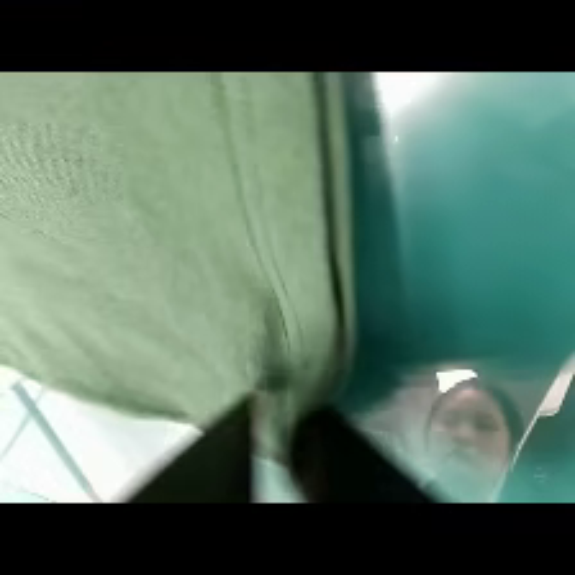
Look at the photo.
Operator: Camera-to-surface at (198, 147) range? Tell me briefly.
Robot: The camera is 0.129 m from the surface at (198, 147).
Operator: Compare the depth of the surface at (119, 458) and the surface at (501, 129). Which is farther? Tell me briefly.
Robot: The surface at (119, 458) is deeper.
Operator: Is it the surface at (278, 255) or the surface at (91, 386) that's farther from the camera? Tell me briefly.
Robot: My answer is the surface at (91, 386).
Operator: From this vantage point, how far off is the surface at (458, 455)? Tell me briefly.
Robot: Depth: 0.150 m.
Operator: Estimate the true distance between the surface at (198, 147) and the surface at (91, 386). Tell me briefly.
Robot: It's about 0.122 m.
